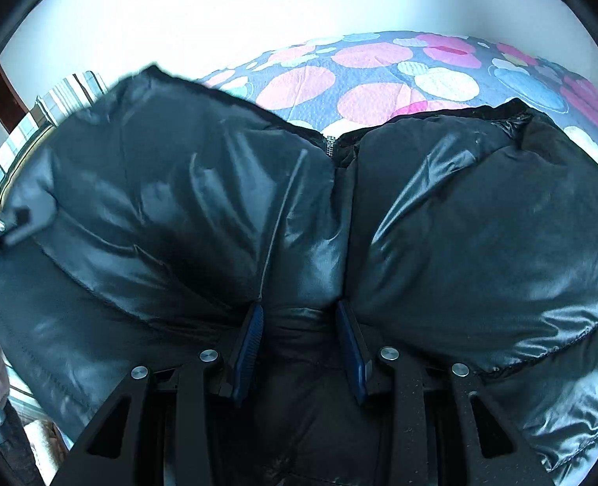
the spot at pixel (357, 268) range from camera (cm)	10
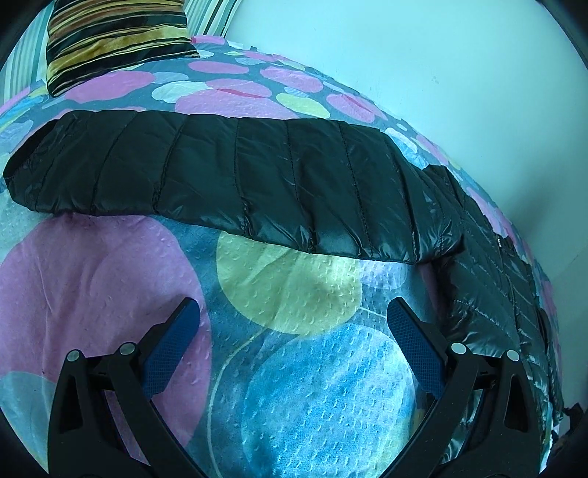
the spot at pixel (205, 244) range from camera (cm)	12
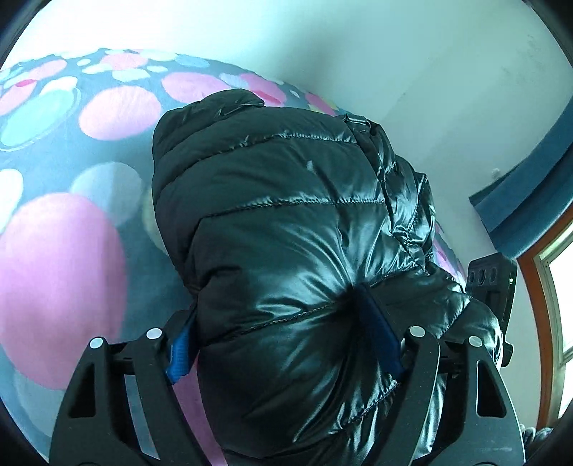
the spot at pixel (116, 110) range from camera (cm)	21
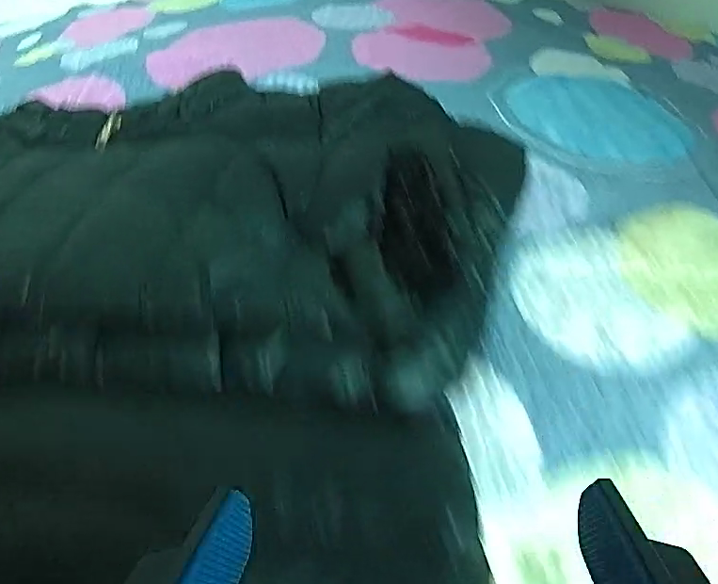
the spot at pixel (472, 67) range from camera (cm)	44
